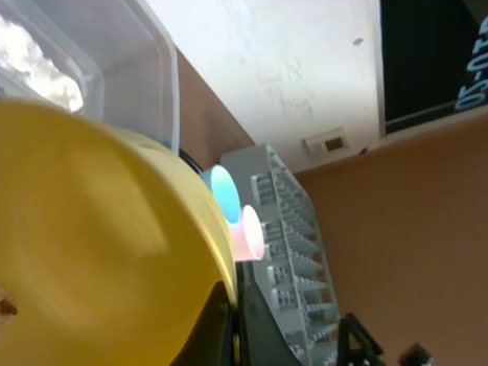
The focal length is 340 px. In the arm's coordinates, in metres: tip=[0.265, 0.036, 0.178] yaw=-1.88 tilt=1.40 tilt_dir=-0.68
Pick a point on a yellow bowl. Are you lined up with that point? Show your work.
Yellow bowl: pixel (57, 208)
Spot straight below the gripper: (19, 334)
Offset right in the picture ≈ -0.020 m, after correcting for the viewing angle (in raw pixels, the point is right of the landing spot)
Offset up in the picture ≈ 0.037 m
Picture right, in the arm's axes = (cos(yaw), sin(yaw)) = (cos(-1.88), sin(-1.88)) = (-0.304, -0.953)
Picture up, in the arm's axes = (-sin(yaw), cos(yaw)) = (0.953, -0.304)
Move = offset right × picture right + offset up × picture up = -0.020 × (-0.304, -0.953) + 0.037 × (0.953, -0.304) = (0.041, 0.008) m
New position = tip + move = (0.265, 0.036) + (0.041, 0.008) = (0.306, 0.044) m
Length of the move = √(0.041² + 0.008²) = 0.042 m
Lined up (within 0.02 m)? 0.042 ≥ 0.02, so no
